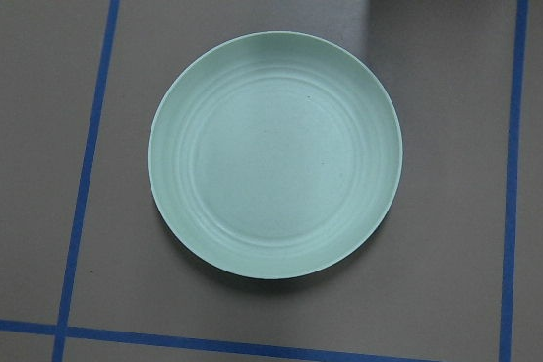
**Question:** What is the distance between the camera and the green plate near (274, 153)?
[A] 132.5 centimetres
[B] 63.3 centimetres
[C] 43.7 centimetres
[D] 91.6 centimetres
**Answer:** C

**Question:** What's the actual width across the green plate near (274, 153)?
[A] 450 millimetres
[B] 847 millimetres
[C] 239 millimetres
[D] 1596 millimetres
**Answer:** C

